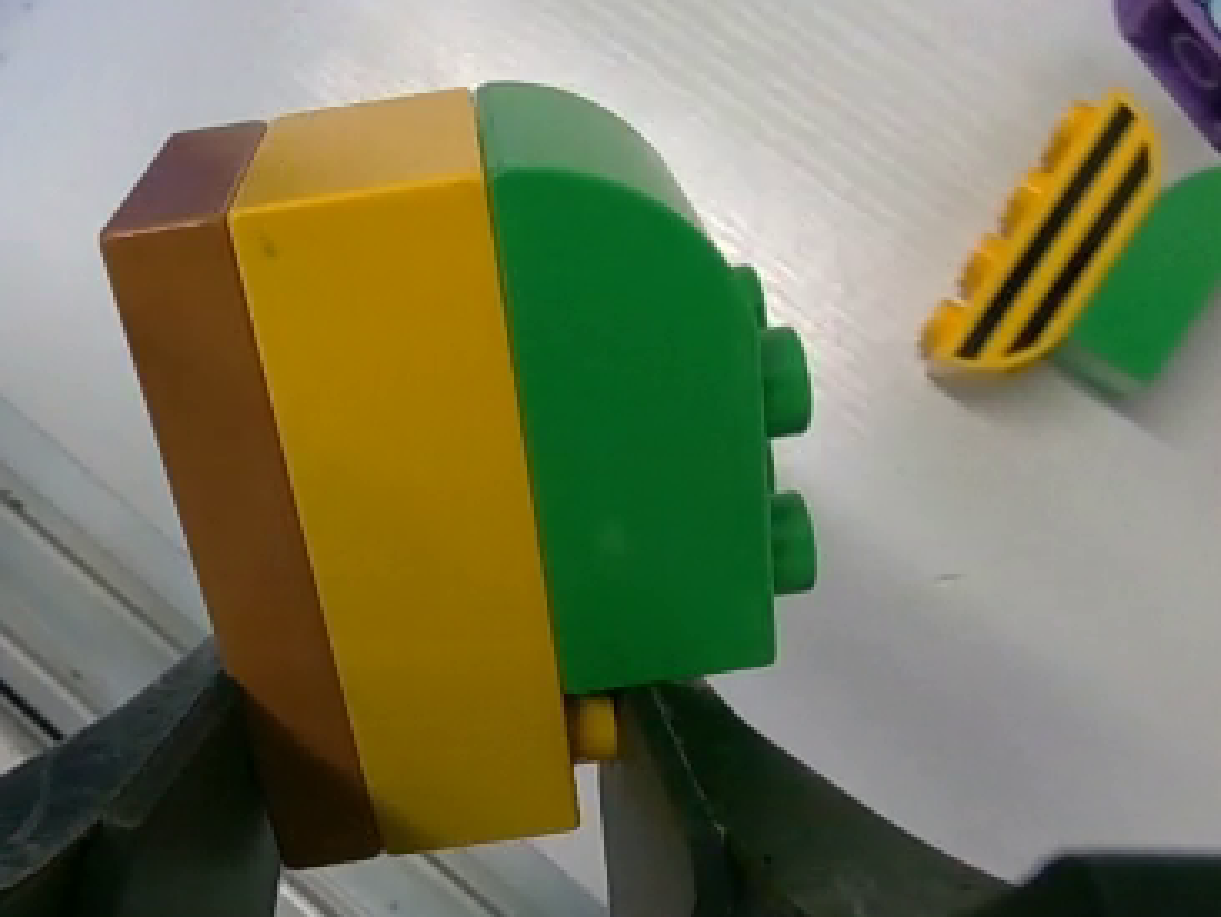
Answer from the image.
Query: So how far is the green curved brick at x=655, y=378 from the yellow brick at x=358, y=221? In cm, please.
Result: 2.6 centimeters
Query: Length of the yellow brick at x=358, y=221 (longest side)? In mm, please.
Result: 67 millimeters
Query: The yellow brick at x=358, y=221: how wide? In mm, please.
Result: 18 millimeters
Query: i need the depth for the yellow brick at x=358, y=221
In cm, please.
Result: 9.5 centimeters
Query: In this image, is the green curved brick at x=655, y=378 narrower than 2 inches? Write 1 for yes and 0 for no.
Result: 1
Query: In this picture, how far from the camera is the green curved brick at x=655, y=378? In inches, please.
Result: 4.0 inches
